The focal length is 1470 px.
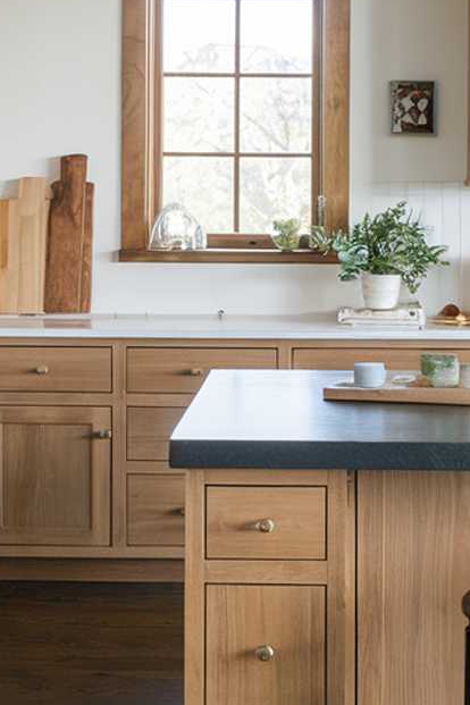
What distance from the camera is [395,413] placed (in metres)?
3.16

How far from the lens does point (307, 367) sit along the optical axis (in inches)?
200

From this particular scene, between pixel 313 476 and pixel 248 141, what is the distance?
2974mm

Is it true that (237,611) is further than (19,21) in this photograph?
No

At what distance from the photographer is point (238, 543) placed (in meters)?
2.90

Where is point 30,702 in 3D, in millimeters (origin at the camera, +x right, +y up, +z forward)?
(-551, -938, 4054)

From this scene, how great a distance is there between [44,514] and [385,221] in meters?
1.61

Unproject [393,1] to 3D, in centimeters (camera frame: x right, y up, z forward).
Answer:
(60, 133, 551)

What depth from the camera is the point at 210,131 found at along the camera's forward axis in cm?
568

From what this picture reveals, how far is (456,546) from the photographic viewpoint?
3120mm

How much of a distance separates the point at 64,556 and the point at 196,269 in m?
1.20

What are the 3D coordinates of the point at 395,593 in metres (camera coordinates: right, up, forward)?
(0.34, -0.50, 3.12)

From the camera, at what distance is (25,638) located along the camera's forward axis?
4.61 meters

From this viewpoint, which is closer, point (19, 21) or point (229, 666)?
point (229, 666)

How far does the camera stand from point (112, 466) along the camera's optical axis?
517cm

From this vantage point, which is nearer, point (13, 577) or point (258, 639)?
point (258, 639)

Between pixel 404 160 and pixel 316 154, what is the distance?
0.34m

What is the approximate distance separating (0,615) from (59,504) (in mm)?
494

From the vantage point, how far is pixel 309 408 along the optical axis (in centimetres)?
324

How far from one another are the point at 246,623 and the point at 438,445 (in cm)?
51

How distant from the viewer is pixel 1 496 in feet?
17.1
